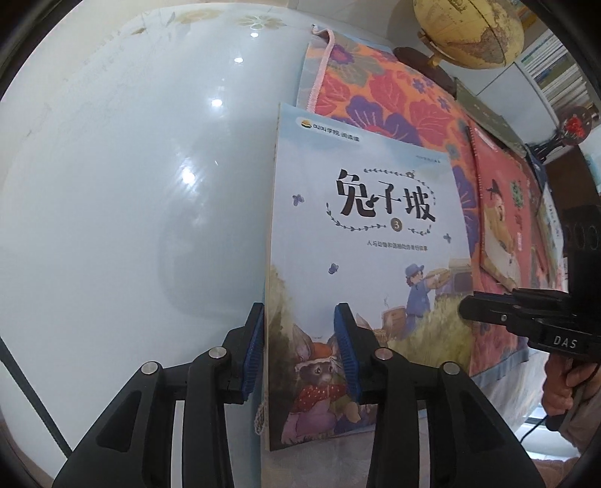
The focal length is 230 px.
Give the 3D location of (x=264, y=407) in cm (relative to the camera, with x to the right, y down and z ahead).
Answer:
(-1.9, 8.9, 10.8)

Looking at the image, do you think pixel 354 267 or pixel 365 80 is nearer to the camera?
pixel 354 267

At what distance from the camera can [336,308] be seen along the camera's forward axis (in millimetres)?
119

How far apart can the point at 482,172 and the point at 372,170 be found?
18.3 cm

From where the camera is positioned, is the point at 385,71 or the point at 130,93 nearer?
the point at 130,93

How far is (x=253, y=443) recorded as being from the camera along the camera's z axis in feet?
0.332

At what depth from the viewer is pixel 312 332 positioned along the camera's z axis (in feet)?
0.402

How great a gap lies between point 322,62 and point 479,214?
0.780 ft

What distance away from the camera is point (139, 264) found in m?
0.112

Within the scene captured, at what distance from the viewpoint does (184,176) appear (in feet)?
0.425

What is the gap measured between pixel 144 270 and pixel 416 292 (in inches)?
6.95

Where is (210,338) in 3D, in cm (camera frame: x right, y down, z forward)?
(-4.7, 4.8, 11.1)

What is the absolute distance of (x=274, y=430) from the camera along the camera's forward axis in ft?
0.346

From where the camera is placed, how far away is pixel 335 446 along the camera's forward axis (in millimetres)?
108

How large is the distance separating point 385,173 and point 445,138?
0.459 ft

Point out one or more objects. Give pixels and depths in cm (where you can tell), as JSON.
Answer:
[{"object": "flowered cloth", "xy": [379, 93], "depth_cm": 19.7}, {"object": "glossy white table", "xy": [132, 187], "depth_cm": 12.2}, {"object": "globe", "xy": [470, 29]}]

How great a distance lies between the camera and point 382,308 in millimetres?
136

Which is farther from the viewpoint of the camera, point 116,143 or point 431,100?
point 431,100
